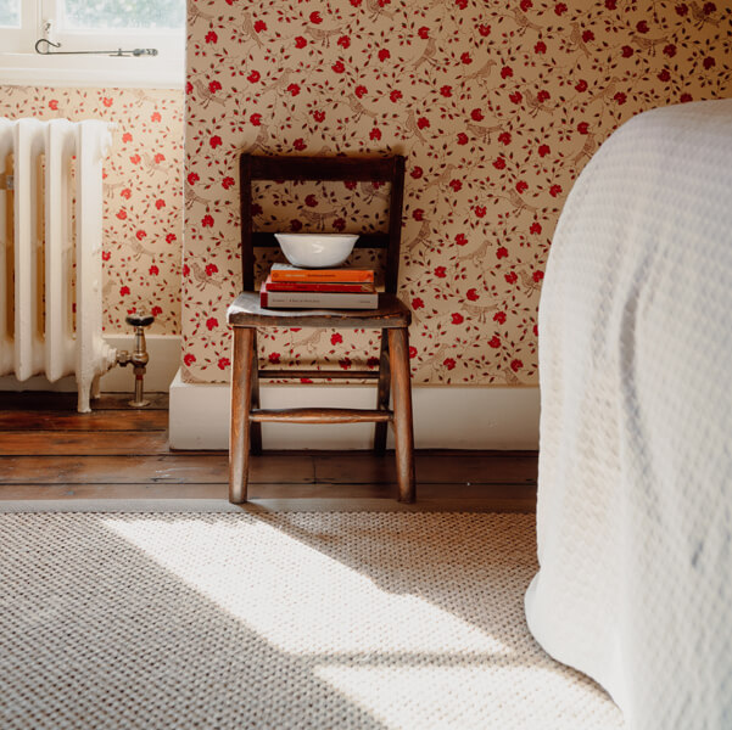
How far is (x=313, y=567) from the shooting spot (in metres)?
1.46

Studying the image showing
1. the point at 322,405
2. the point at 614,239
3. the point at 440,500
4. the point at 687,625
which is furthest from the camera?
the point at 322,405

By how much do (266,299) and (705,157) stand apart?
3.14ft

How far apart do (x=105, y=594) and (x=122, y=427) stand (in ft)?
2.87

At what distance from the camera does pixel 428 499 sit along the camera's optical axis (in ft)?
5.81

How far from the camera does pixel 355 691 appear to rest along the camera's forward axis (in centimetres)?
111

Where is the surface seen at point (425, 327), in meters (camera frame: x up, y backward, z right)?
(0.09, -2.07, 0.14)

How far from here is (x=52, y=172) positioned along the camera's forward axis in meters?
2.12

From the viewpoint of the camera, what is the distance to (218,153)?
1.95 m

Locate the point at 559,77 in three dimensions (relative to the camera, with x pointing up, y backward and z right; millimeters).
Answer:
(637, -1978, 428)

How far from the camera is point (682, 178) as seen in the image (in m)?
0.90

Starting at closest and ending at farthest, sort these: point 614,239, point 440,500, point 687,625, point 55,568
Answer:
point 687,625, point 614,239, point 55,568, point 440,500

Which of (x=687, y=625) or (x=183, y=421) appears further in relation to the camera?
(x=183, y=421)

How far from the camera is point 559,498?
115 centimetres

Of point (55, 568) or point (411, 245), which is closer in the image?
point (55, 568)

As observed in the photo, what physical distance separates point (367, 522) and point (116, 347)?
1.11 meters

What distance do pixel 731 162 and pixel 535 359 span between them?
1308 mm

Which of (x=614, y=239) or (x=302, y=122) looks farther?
(x=302, y=122)

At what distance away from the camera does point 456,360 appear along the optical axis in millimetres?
2100

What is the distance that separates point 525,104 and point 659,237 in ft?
3.79

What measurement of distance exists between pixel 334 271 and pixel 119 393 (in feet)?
3.37

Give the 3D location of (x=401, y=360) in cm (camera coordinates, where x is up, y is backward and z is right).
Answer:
(1, -169, 7)

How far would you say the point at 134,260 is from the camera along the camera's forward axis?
7.94 ft
